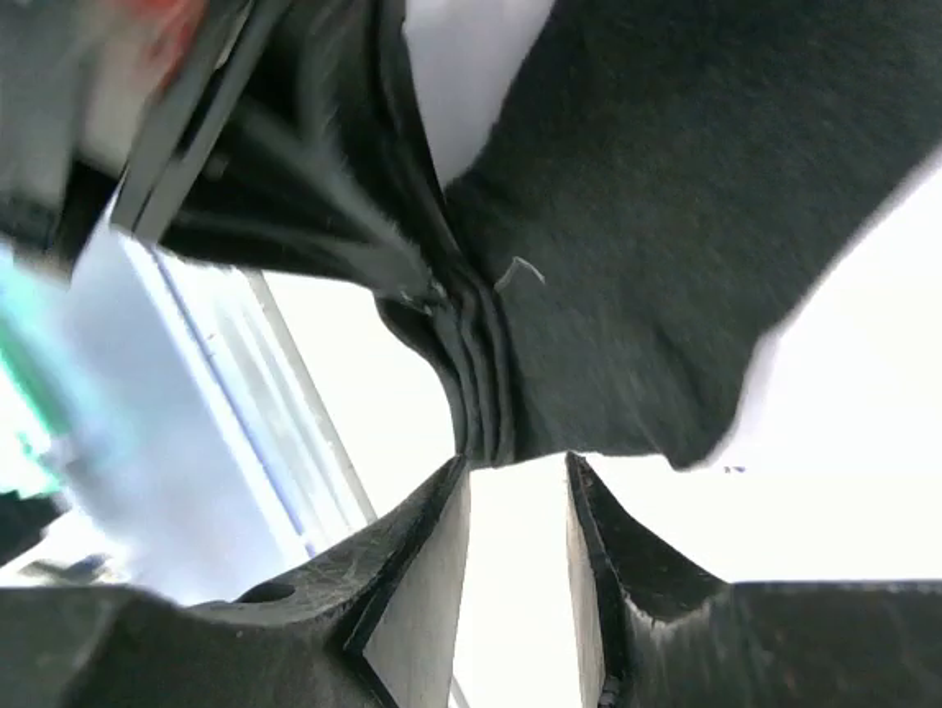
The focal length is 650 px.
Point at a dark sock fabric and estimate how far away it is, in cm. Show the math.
Position in the image: (686, 156)
Edge pixels: (537, 44), (818, 278)
Apparent size = √((818 - 537)² + (278 - 44)²) = 366 px
Real size ≈ 8.8 cm
Distance from the camera = focal length · real size / apparent size = 650 · 8.8 / 366 = 15.6 cm
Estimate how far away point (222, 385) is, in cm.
33.4
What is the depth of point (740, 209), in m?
0.142
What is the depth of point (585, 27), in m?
0.148
